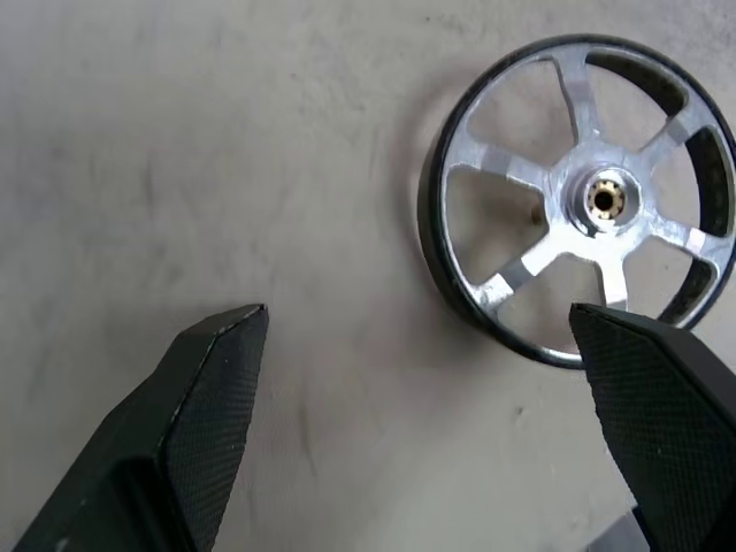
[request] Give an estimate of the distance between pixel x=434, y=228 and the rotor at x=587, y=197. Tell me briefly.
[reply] ~3.7cm
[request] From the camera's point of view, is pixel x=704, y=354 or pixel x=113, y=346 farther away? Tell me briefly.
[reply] Pixel x=113, y=346, it's more distant.
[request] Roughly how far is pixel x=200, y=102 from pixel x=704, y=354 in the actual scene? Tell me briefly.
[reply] Roughly 11.7cm in a straight line.
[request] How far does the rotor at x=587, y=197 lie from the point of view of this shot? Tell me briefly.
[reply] Depth: 10.7cm.
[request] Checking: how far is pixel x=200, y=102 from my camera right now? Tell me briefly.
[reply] It's 11.0cm away.
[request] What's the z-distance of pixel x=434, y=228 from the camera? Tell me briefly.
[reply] Around 11.2cm.
